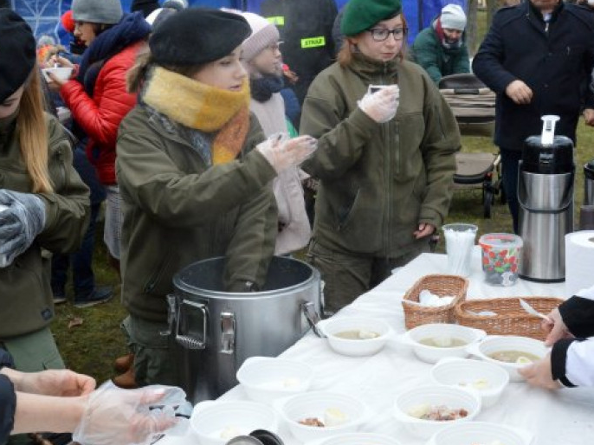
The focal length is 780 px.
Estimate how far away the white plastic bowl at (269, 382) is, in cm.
197.9
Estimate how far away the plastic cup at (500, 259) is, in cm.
272.3
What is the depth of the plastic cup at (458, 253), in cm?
282.0
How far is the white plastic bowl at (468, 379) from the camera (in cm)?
195.1
